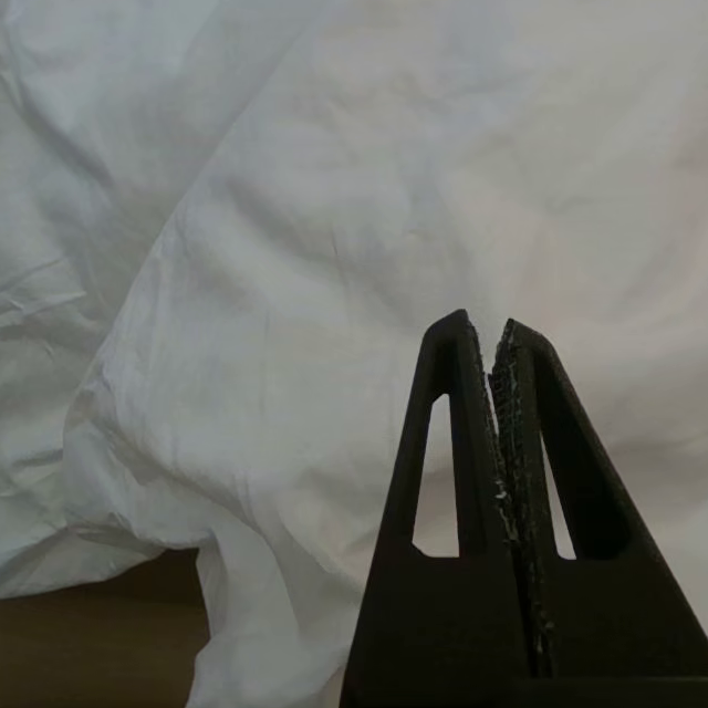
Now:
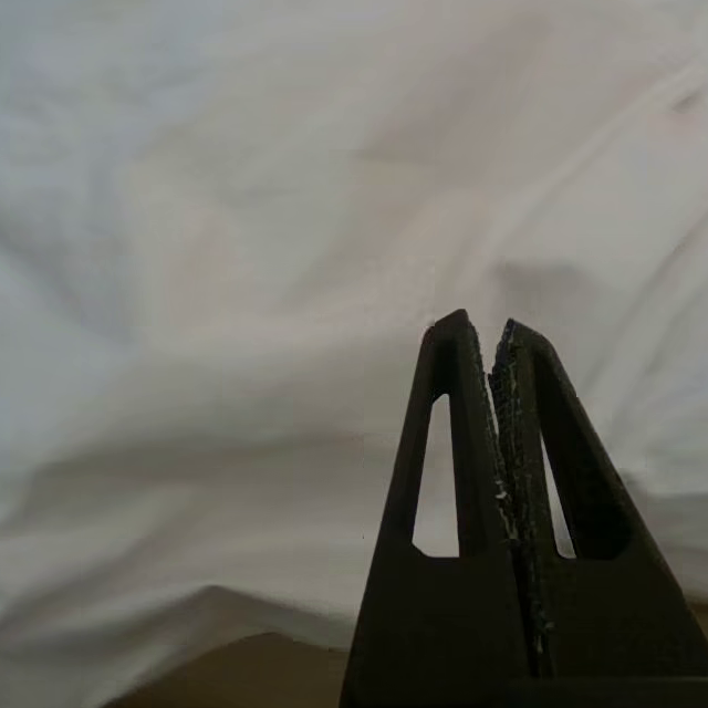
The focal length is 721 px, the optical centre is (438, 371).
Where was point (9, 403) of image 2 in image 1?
[359, 410]
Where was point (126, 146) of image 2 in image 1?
[441, 153]
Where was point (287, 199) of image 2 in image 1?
[606, 207]
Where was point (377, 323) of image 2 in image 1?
[697, 330]
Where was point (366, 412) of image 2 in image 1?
[684, 418]
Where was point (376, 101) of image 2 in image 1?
[680, 109]
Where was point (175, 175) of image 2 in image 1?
[499, 182]
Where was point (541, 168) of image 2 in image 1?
out of view
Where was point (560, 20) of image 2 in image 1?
out of view
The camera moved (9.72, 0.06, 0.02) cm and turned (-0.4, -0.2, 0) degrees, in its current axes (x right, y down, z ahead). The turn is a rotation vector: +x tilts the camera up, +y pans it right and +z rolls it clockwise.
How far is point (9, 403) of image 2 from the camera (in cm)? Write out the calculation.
In image 1: (359, 410)
Lens distortion: small
Without the rotation = (359, 410) rotated by (0.4, 0.2, 0) degrees = (362, 405)
Shift in x = 362 - 9 = 353 px
Pixels from centre = 362 - 438 = -76 px
Depth = (focal length · move right - pixels from centre · move ahead) / shift = (721 · 9.72 - (-76) · 0.02) / 353 = (7008.12 - (-1.52)) / 353 = 7009.64 / 353 = 19.9 cm
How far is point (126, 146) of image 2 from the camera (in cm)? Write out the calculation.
In image 1: (441, 153)
Lens distortion: small
Without the rotation = (441, 153) rotated by (0.4, 0.2, 0) degrees = (444, 147)
Shift in x = 444 - 126 = 318 px
Pixels from centre = 444 - 438 = 6 px
Depth = (focal length · move right - pixels from centre · move ahead) / shift = (721 · 9.72 - 6 · 0.02) / 318 = (7008.12 - 0.12) / 318 = 7008 / 318 = 22.0 cm
